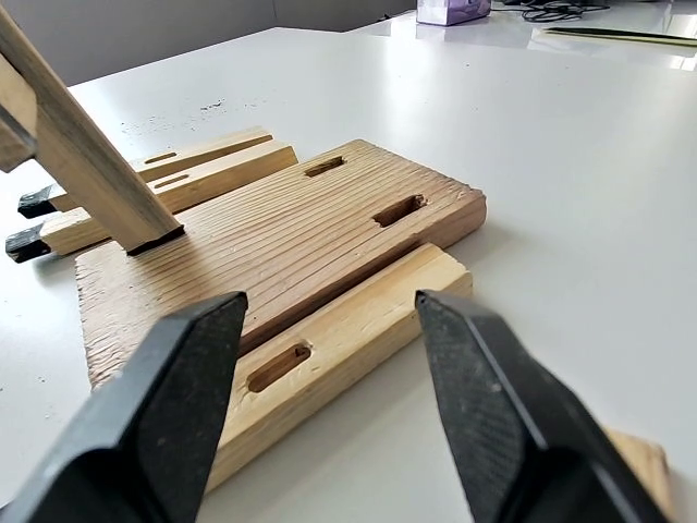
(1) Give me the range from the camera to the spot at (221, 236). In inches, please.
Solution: The spot at (221, 236) sits about 7.7 inches away.
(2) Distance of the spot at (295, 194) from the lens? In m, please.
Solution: The depth is 0.217 metres.
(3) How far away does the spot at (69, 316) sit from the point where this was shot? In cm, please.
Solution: About 20.3 centimetres from the camera.
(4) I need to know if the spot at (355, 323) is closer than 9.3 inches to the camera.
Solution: yes
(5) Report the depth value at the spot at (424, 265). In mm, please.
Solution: It's roughly 162 millimetres from the lens.
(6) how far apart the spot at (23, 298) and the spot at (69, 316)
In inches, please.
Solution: About 2.0 inches.
